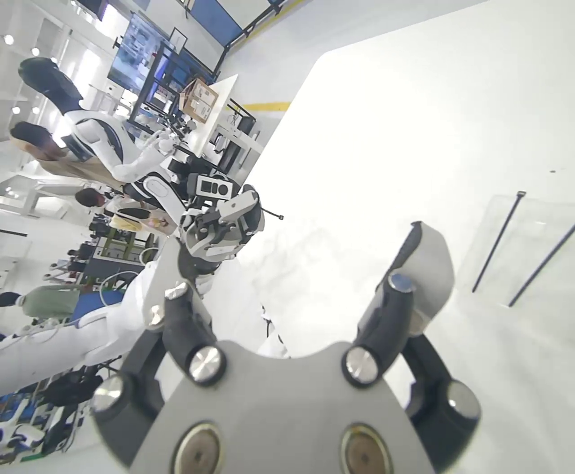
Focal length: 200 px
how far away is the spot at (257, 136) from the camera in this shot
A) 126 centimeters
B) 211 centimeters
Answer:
B)
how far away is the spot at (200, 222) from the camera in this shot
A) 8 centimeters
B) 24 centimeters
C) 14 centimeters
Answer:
B)
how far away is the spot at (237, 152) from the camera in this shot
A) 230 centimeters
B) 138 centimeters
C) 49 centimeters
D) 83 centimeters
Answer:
A)
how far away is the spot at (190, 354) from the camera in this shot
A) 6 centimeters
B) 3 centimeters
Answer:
A)
